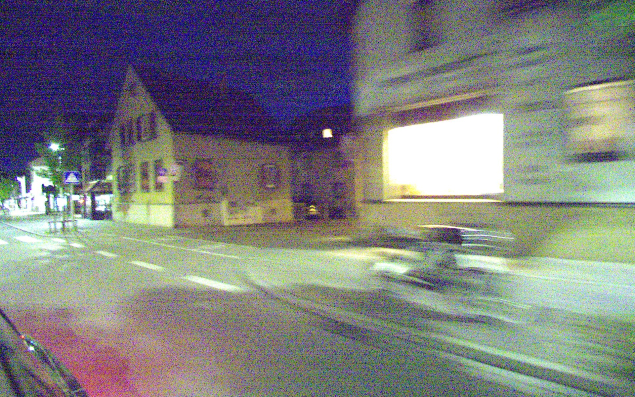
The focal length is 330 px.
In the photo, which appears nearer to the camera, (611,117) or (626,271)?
(626,271)

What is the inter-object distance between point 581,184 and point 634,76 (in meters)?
3.39

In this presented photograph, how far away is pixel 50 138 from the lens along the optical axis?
17048mm

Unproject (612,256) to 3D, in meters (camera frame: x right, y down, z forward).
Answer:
(5.51, 1.05, 6.06)

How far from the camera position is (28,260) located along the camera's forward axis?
8.92m

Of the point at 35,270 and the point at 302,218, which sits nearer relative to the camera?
the point at 35,270

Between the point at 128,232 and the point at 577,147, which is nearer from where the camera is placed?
the point at 577,147

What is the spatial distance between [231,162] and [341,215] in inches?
550

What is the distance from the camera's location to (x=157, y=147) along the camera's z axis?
726 inches

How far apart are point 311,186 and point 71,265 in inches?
1032

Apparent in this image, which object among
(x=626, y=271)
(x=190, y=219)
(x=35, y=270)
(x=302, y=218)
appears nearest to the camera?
(x=626, y=271)

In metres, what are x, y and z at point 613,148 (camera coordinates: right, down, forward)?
(5.66, -0.89, 6.21)

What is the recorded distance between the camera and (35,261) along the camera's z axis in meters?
8.72

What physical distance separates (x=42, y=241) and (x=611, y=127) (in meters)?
18.7

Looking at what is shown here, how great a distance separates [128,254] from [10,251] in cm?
467

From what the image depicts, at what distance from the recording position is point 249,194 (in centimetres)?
2107

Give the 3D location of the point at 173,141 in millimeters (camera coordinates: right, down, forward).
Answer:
(-7336, -2860, 17436)

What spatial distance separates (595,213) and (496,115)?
2.64 metres

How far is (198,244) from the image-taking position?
1172 cm

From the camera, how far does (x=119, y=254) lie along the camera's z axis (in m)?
9.78

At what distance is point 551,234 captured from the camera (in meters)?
6.67

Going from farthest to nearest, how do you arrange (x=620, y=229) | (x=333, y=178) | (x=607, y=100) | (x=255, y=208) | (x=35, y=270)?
(x=333, y=178)
(x=255, y=208)
(x=35, y=270)
(x=607, y=100)
(x=620, y=229)

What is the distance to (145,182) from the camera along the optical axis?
63.7 feet
